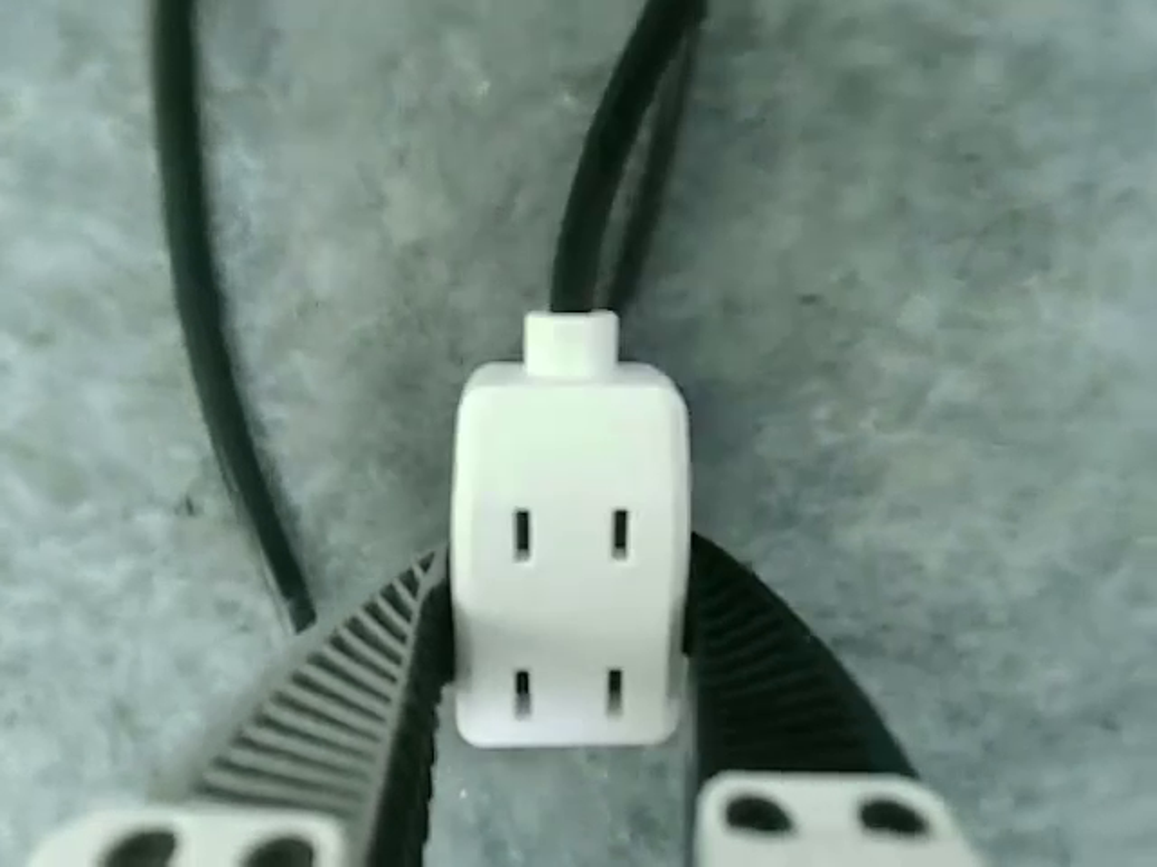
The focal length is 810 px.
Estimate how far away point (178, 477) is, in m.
0.12
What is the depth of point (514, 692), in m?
0.10
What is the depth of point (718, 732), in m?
0.08
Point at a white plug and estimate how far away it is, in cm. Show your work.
Position in the image: (572, 456)
Edges: (570, 315), (570, 745)
Span in the image = 745 - 315 = 430 px
Actual span ≈ 5.5 cm
Distance from the camera = focal length * actual span / span in the image = 810 * 5.5 / 430 = 10.4 cm
